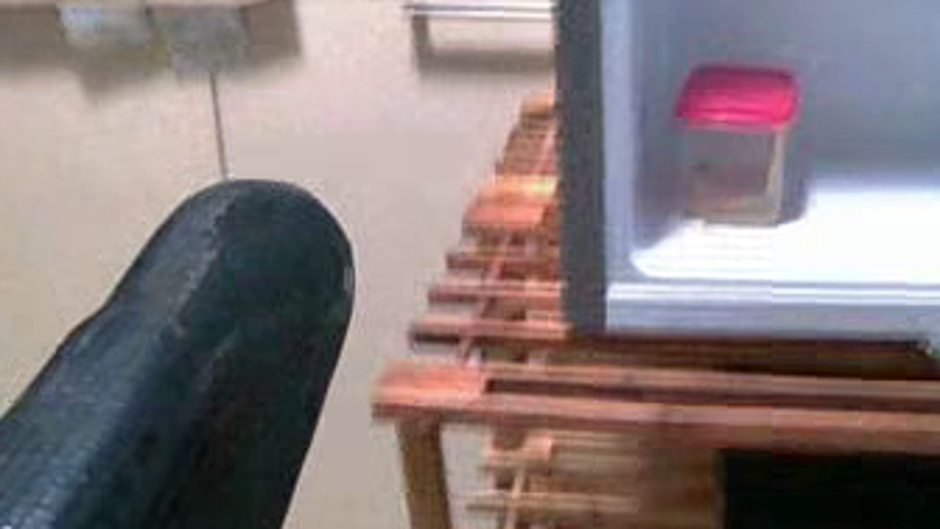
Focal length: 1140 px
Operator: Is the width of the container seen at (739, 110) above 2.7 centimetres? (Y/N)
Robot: Y.
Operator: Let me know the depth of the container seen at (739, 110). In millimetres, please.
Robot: Approx. 599 millimetres.
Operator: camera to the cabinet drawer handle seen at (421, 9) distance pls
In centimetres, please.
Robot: Approx. 94.5 centimetres.
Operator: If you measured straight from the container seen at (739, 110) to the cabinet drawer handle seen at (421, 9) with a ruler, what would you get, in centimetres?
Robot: Approx. 42.3 centimetres.
